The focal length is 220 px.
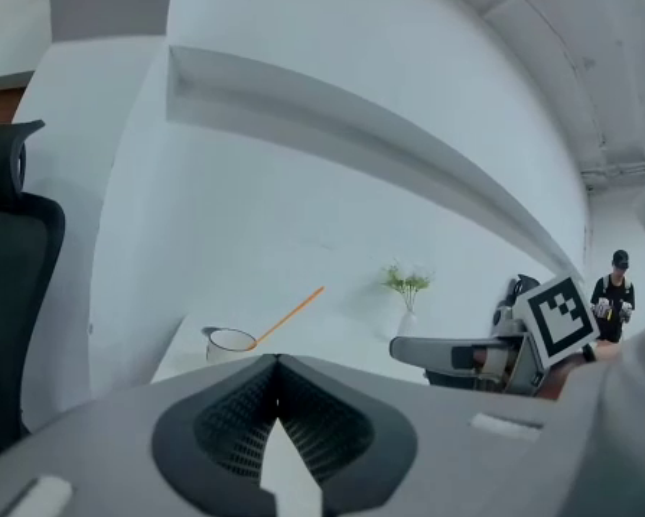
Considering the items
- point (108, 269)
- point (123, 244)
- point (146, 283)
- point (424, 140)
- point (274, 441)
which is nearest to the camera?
point (274, 441)

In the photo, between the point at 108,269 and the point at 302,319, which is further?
the point at 302,319

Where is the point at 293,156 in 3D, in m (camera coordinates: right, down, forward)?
(-0.081, -0.315, 0.629)

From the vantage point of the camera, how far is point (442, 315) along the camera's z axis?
0.95m

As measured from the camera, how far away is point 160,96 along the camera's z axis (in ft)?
1.27

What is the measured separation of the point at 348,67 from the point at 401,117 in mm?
219

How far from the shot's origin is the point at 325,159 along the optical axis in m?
0.67

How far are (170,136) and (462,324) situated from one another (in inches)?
56.64

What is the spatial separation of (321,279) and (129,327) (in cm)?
60.8

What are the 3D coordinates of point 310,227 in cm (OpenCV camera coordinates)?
(-3.4, -9.6, 67.0)

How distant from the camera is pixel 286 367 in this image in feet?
0.31

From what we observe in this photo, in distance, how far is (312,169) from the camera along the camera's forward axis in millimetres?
657

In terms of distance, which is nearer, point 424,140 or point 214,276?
point 214,276

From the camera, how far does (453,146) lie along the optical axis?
27.38 inches

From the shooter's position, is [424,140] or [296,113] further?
[424,140]

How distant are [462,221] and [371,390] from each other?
3.657ft

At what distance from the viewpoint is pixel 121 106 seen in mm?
277

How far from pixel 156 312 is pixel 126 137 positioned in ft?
1.55

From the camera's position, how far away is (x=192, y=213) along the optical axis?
0.53 metres

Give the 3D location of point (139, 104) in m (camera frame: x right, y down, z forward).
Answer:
(-0.391, -0.348, 0.307)

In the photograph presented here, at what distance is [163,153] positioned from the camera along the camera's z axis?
1.553ft

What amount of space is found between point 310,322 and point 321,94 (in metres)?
0.70

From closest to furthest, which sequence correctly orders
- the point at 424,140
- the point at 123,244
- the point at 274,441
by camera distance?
the point at 274,441 → the point at 123,244 → the point at 424,140
